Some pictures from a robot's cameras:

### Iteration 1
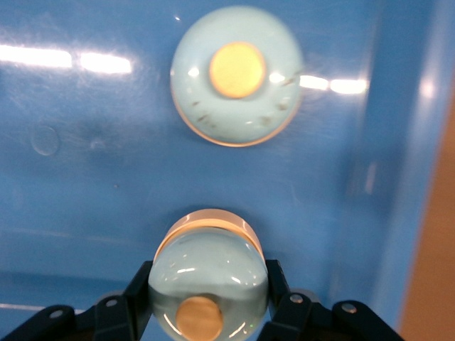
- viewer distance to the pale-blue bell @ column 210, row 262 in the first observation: 4.7in

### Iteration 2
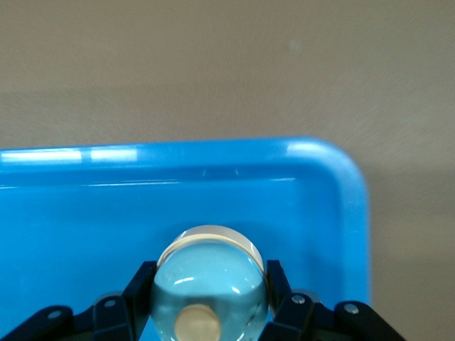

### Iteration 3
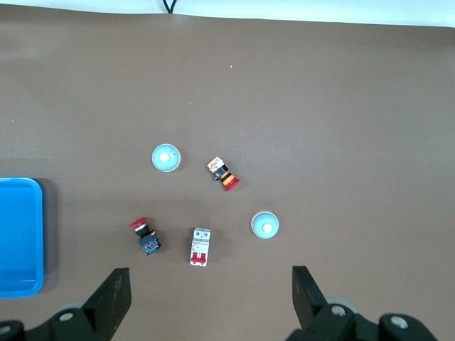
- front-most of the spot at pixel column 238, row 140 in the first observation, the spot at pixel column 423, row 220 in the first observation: the spot at pixel column 238, row 140 in the first observation
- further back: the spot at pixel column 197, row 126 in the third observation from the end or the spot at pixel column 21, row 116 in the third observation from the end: the spot at pixel column 21, row 116 in the third observation from the end
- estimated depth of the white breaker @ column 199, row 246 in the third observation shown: 23.0in
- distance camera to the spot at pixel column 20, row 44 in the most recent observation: 24.2in
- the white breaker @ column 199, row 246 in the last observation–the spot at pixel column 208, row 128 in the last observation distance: 10.3in
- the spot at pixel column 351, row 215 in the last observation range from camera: 25.7in
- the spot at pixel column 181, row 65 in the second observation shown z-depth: 7.1in
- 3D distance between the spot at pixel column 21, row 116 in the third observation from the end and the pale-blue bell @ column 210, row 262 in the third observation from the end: 5.1in
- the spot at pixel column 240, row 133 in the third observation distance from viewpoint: 25.2in
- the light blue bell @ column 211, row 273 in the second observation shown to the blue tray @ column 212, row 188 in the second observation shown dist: 2.7in
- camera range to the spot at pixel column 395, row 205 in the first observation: 5.0in
